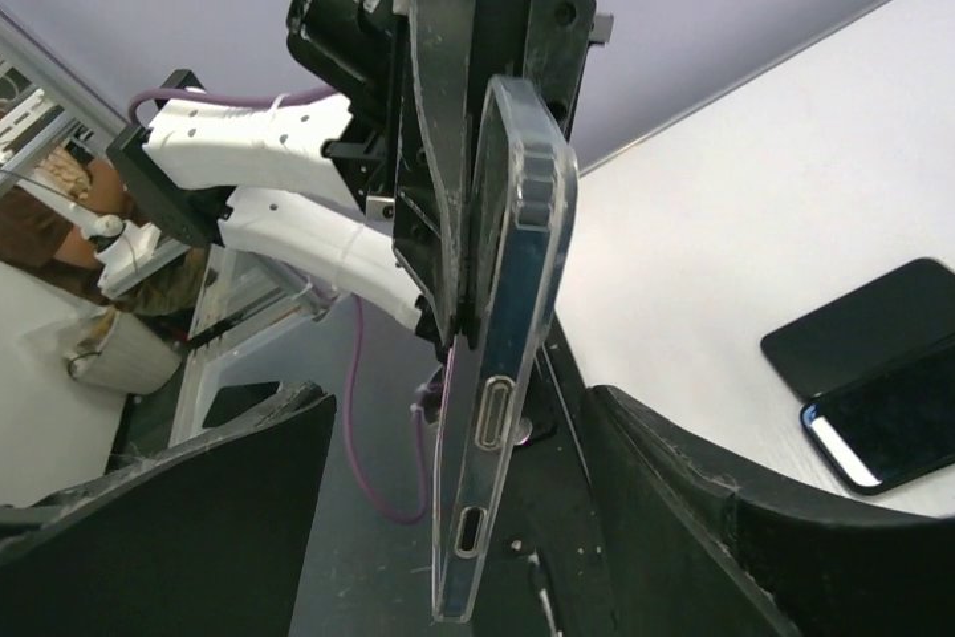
Prompt: How far away is the phone located at (943, 405) from the hand's fingertips in m?
Response: 0.410

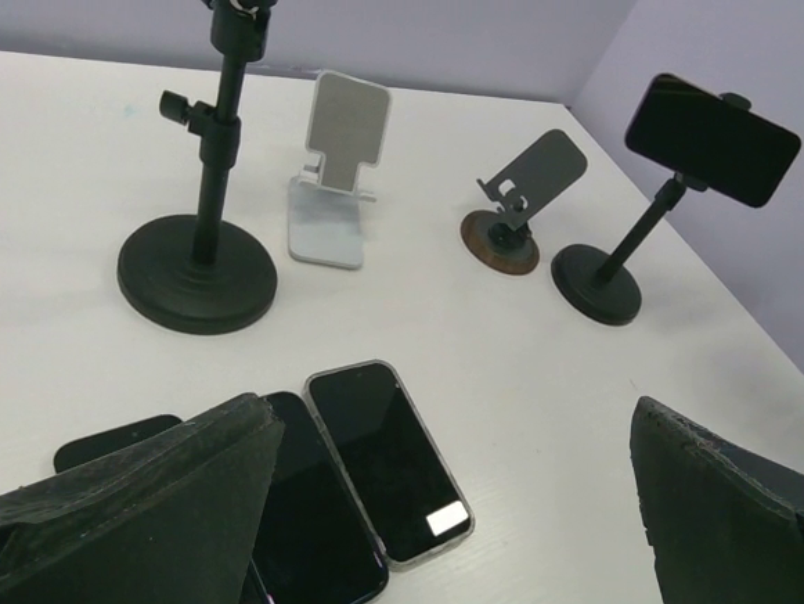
Prompt: How far away is the black pole stand located at (198, 273) from the hand's fingertips in m?
Response: 0.358

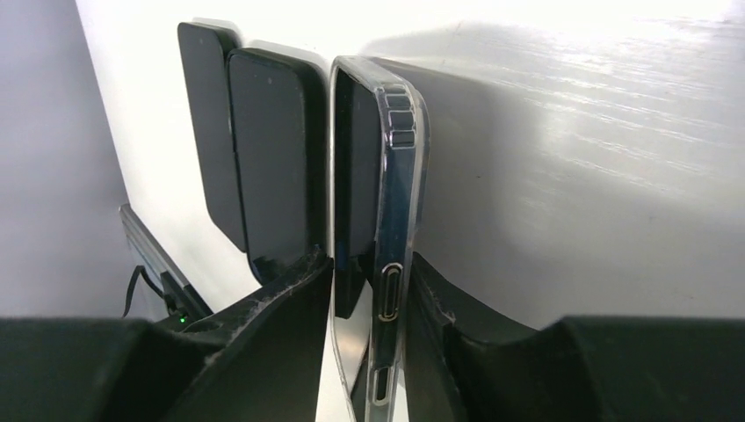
Prompt: How far away is the phone located at (386, 105) from the hand's fingertips in m?
Response: 0.072

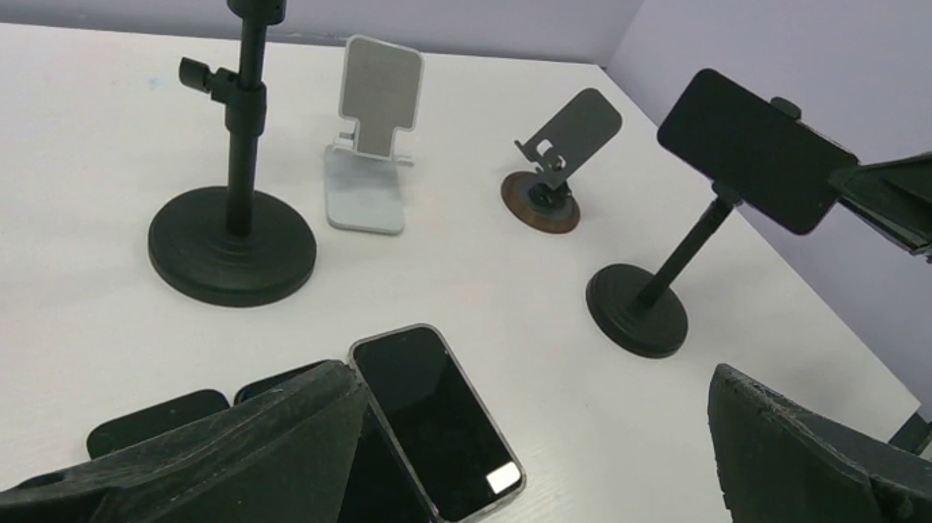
Prompt: How far away is the black pole stand located at (229, 237) from the hand's fingertips in m?
Response: 0.365

